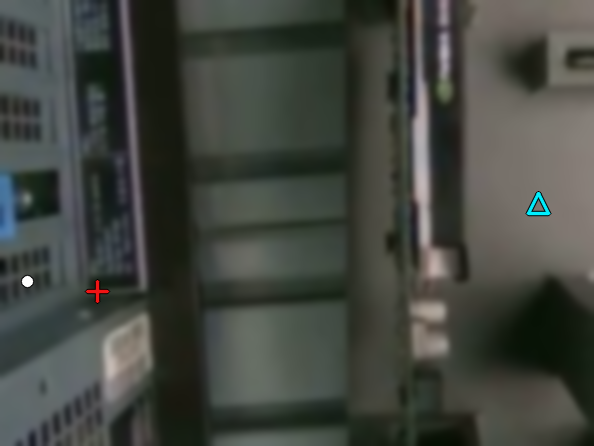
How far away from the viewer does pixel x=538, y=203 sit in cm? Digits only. 26.2
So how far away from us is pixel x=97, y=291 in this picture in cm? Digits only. 26.8
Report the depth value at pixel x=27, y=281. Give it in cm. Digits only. 23.8
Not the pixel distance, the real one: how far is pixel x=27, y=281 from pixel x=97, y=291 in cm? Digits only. 3.2
